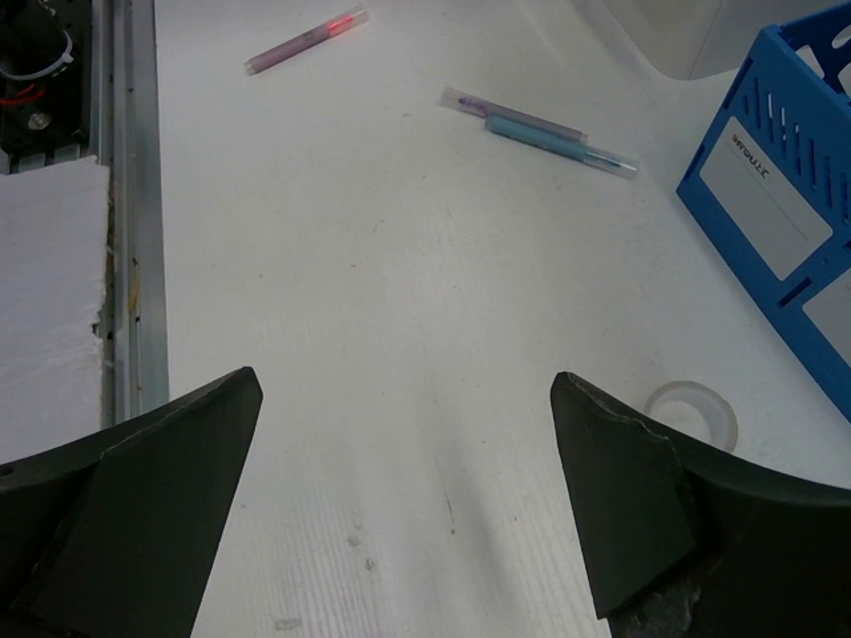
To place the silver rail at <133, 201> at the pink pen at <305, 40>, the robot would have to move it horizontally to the right in the image.
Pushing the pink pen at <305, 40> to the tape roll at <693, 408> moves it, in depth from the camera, closer
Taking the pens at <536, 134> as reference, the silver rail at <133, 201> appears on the left side in the photo.
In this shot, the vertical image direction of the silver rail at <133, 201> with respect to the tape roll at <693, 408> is up.
